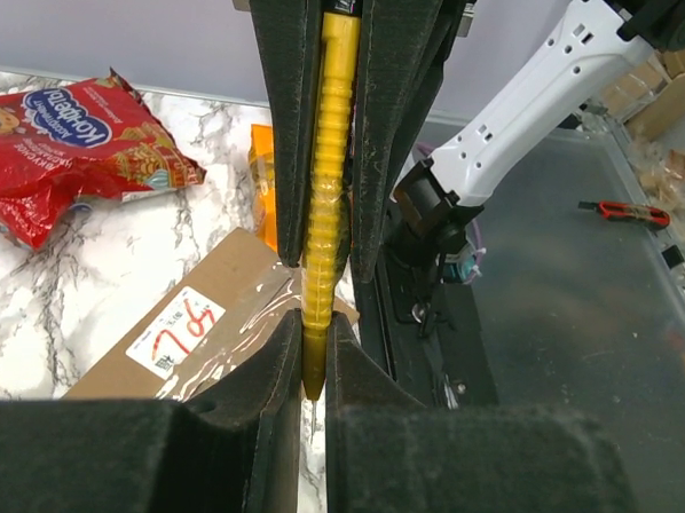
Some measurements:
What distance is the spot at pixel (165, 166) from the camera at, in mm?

504 mm.

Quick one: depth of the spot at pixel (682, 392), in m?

0.602 m.

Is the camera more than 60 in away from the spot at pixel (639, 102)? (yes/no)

Yes.

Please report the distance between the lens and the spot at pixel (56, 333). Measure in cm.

42.7 cm.

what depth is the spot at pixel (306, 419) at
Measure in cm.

44.9 cm.

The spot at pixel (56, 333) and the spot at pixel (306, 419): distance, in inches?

10.2 in.

